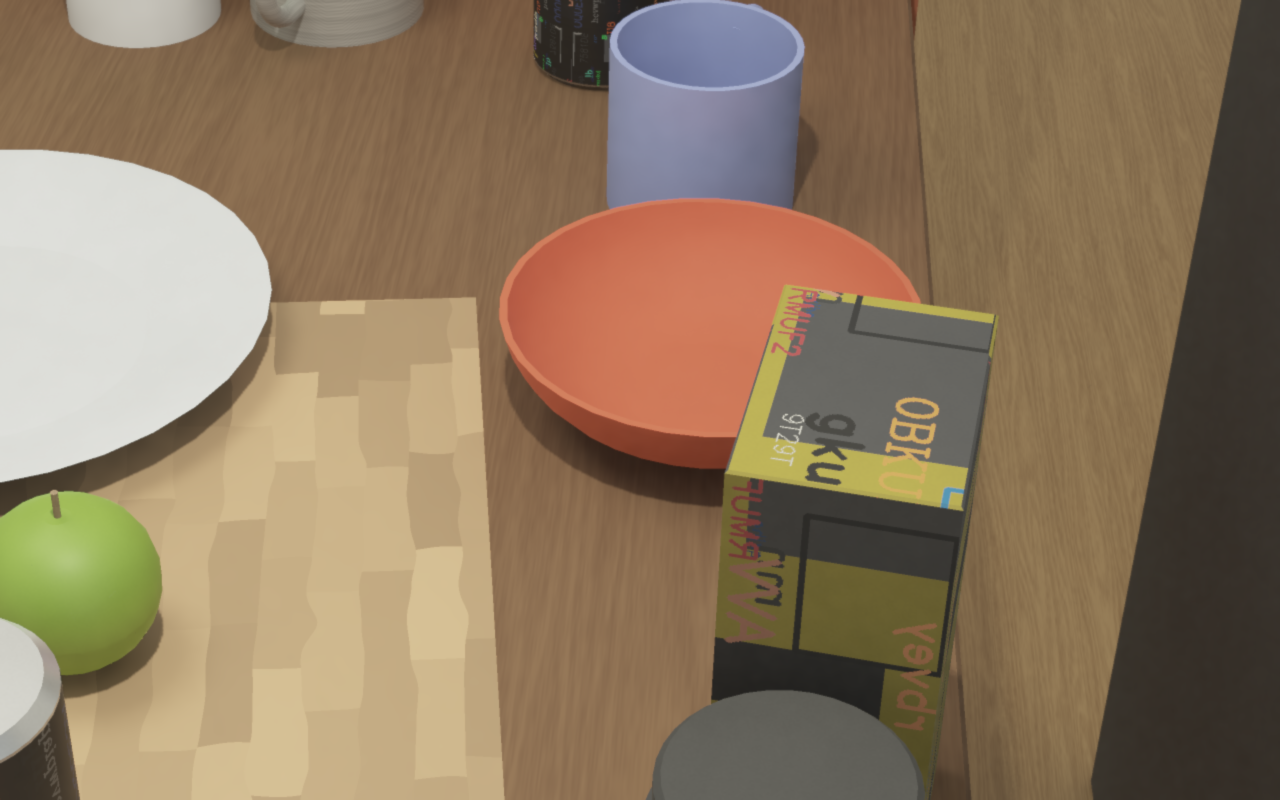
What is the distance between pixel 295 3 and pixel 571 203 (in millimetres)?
198

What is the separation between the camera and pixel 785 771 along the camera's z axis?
2.028ft

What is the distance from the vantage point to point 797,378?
0.66 meters

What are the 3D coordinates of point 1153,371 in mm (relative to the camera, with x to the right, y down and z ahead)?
(451, -25, 2112)

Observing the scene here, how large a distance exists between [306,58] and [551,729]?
1.592 feet

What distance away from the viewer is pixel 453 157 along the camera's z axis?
110.7 cm

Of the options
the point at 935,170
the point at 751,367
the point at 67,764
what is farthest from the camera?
the point at 935,170

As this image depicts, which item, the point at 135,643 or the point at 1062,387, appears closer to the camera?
the point at 135,643

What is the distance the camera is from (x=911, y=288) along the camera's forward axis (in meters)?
0.95

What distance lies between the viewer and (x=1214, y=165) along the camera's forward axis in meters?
1.39

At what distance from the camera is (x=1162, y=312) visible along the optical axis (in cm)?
218.7

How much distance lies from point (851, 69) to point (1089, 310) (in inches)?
41.32

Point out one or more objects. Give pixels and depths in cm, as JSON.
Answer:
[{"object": "box", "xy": [854, 508], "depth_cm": 62.4}, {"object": "bowl", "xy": [671, 316], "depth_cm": 99.3}]

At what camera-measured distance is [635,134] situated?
1.03 m

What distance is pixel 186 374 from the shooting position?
939 mm

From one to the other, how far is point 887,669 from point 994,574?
1.25 metres

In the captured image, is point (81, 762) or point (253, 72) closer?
point (81, 762)

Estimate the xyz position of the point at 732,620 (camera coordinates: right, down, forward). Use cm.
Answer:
(2.5, 6.0, 65.5)
